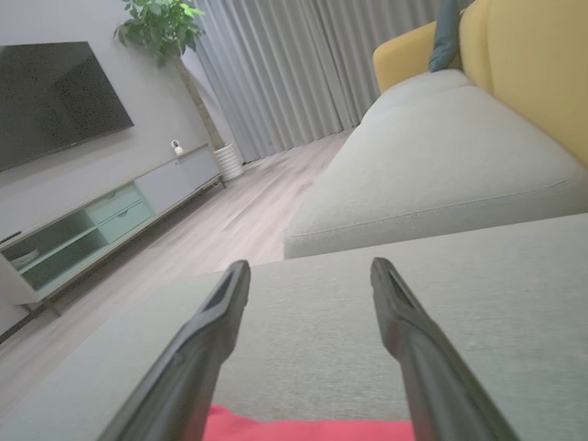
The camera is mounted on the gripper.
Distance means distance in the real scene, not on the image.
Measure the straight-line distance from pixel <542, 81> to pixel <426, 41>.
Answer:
That's roughly 1.93m.
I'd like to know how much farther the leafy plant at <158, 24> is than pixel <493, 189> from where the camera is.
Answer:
The leafy plant at <158, 24> is 2.53m farther back.
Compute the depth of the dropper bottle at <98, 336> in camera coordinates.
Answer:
The camera can't see the dropper bottle from here.
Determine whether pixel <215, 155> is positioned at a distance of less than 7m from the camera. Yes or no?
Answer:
Yes
